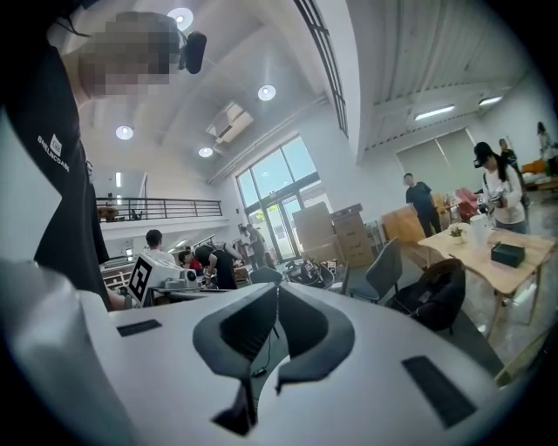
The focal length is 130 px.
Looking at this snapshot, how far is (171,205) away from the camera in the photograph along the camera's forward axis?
13.580 feet

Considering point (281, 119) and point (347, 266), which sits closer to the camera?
point (347, 266)

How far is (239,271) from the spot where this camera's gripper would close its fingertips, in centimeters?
449.8

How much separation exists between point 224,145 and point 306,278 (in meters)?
5.82

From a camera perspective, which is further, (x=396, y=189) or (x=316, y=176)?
(x=316, y=176)

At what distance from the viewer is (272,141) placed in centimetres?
456.6

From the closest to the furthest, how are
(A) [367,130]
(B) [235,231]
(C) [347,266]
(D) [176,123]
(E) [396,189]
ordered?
(C) [347,266], (A) [367,130], (E) [396,189], (D) [176,123], (B) [235,231]

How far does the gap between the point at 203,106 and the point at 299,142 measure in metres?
3.60

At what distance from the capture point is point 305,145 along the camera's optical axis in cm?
405.5

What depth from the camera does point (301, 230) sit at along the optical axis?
2.90 metres

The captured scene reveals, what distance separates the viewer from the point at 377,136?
2488 millimetres

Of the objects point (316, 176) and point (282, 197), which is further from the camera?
point (282, 197)

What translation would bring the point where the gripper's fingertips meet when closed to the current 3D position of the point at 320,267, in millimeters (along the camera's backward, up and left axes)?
(-905, -342, -340)

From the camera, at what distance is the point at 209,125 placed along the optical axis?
3.64 m

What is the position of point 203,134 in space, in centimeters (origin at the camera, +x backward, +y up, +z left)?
(-425.8, 340.2, 303.8)

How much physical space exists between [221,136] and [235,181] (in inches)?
89.26

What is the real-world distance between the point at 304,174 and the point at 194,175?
4849 millimetres

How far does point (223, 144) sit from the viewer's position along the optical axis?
4.75 meters

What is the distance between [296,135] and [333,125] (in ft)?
4.66

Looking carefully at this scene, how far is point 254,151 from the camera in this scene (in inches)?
194.68

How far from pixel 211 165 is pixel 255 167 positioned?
8.105 feet

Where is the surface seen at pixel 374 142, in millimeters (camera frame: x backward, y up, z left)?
(-2759, 2074, -2537)

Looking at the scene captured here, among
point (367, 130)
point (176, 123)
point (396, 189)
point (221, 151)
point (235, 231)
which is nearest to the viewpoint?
point (367, 130)

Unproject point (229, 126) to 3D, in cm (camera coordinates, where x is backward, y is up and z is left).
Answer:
(-347.7, 293.3, 157.5)

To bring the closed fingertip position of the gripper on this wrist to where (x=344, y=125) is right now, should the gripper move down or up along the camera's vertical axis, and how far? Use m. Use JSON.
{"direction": "up", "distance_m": 2.650}

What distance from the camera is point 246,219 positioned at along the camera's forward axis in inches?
221.87

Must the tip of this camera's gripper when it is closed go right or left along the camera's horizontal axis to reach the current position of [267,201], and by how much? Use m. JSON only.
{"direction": "left", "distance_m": 0.502}
